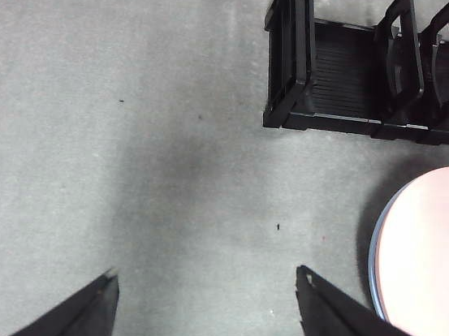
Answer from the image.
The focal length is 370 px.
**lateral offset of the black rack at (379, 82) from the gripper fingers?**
right 17.1 centimeters

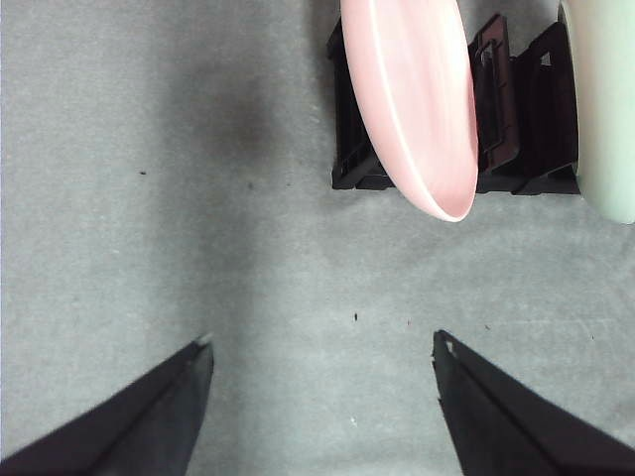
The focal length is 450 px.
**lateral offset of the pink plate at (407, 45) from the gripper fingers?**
right 5.6 centimeters

